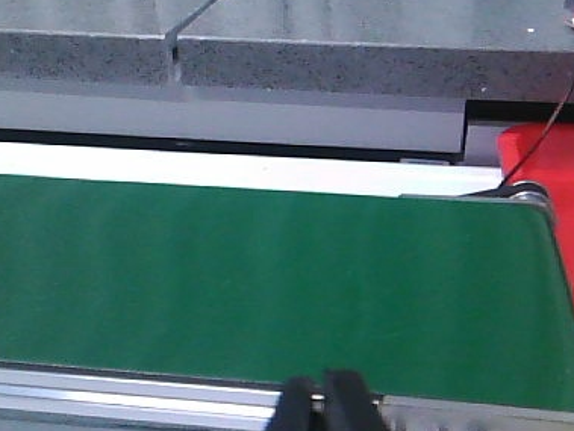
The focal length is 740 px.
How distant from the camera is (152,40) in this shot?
56.2 cm

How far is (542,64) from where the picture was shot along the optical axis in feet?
1.694

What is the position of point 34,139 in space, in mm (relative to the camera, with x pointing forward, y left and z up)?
(642, 213, 64)

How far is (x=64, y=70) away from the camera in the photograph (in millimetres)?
589

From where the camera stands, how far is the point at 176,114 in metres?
0.604

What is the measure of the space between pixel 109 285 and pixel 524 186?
0.216 metres

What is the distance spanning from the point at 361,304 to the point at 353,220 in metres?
0.070

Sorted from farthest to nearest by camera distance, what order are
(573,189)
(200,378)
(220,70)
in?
(220,70), (573,189), (200,378)

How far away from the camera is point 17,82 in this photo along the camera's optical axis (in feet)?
2.001

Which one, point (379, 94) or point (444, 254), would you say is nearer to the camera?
point (444, 254)

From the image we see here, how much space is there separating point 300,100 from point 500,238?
26.6 cm

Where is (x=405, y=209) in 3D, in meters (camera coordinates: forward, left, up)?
(0.373, -0.059, 0.003)

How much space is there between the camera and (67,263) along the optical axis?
33.7 centimetres

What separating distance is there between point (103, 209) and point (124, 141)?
0.257 m

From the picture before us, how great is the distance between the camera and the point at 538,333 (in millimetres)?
284

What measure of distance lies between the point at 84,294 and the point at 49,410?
5.4 centimetres

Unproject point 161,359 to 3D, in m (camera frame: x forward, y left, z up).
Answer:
(0.277, 0.046, -0.053)

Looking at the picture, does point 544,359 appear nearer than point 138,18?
Yes

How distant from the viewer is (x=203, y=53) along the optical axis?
560mm

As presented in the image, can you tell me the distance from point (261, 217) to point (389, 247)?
0.068 m

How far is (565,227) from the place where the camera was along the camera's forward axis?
0.482 metres

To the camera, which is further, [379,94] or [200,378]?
[379,94]

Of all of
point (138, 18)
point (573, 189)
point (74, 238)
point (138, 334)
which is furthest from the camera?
point (138, 18)
